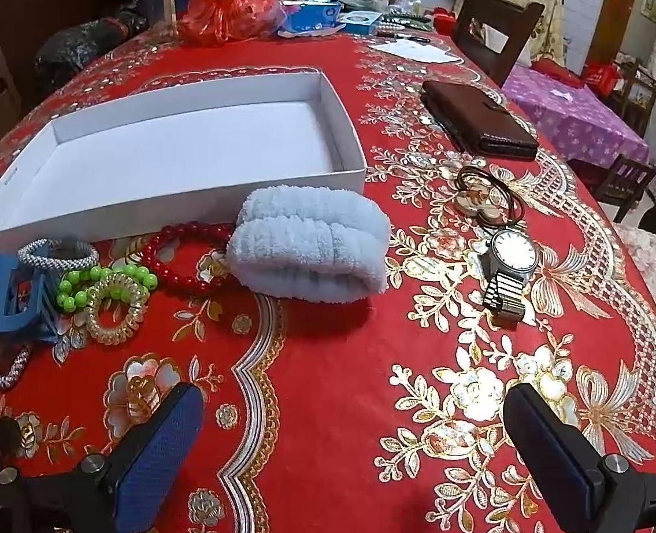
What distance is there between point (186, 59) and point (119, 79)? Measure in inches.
5.0
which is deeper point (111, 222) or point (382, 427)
point (111, 222)
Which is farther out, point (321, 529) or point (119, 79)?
point (119, 79)
